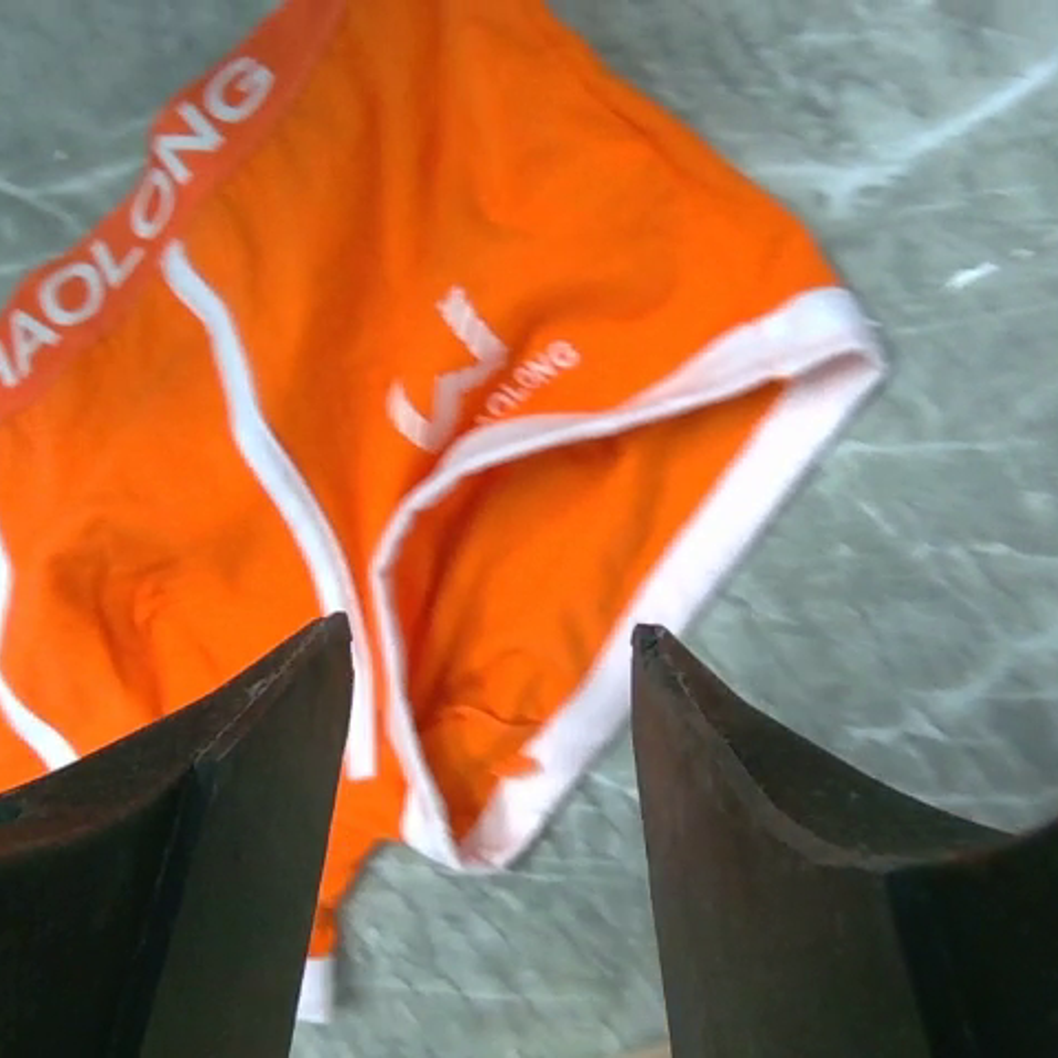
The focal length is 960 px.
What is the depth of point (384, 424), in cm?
25.0
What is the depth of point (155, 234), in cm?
27.0
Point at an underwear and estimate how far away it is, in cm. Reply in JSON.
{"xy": [437, 369], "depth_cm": 24.1}
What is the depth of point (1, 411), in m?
0.290
